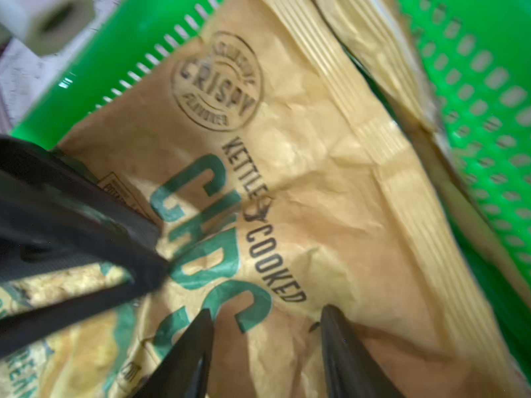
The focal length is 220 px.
In the gripper frame, the vertical correction needed to align with the green basket at (508, 53) is 9 cm up.
Seen from the wrist camera, the green basket at (508, 53) is offset from the fingertips by 7 cm right.
Depth-wise, along the approach, the green basket at (508, 53) lies in front of the fingers by 2 cm.
